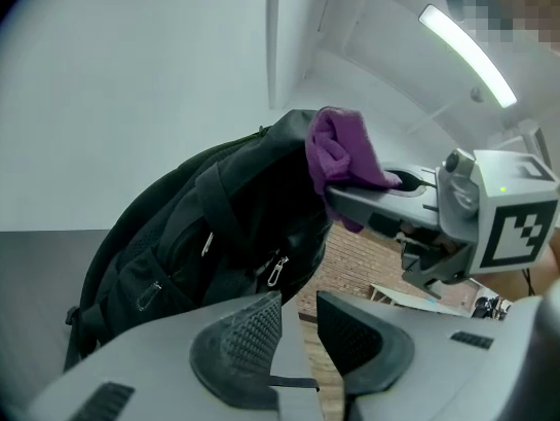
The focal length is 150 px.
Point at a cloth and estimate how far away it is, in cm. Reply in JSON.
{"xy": [336, 154], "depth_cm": 12.2}
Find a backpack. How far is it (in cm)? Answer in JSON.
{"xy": [209, 236], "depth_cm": 12.8}
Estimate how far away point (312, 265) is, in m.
0.236
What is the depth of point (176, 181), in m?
0.155
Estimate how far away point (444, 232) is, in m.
0.082
